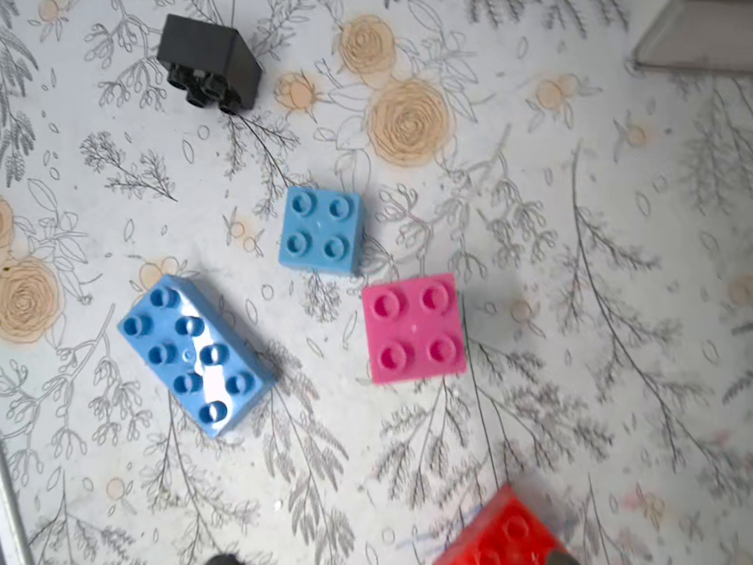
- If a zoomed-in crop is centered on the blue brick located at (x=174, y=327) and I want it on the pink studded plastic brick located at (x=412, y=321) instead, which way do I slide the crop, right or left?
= right
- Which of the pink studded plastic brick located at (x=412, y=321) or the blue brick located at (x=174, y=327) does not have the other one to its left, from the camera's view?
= the blue brick
